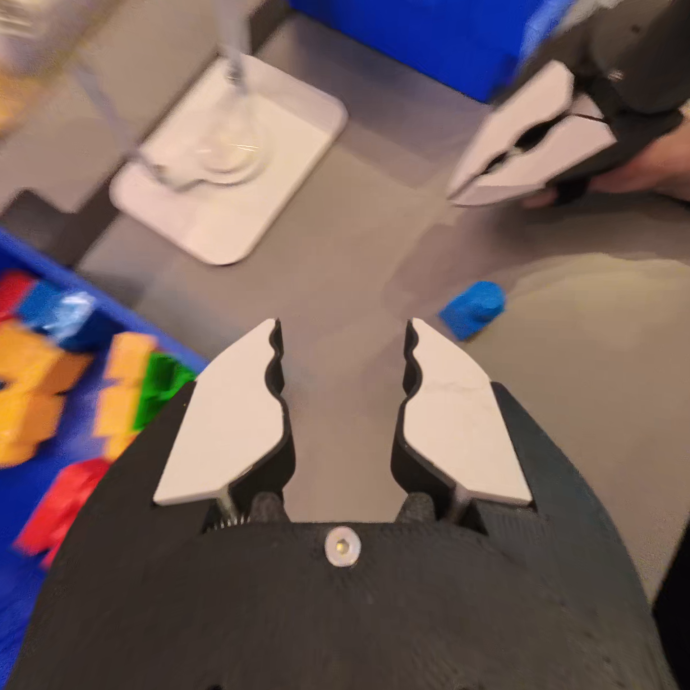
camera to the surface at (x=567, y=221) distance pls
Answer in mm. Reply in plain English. The surface at (x=567, y=221) is at a depth of 276 mm.
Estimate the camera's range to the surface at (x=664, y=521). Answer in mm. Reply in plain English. In this image, the depth of the surface at (x=664, y=521) is roughly 225 mm.
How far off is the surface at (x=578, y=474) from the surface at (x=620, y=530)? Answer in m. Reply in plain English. Measured point to point, the surface at (x=620, y=530) and the surface at (x=578, y=474) are 0.257 m apart.
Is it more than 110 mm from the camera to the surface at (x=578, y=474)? no
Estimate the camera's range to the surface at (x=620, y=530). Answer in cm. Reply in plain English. The z-distance from the camera to the surface at (x=620, y=530) is 22.6 cm.
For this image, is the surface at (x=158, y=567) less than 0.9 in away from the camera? no
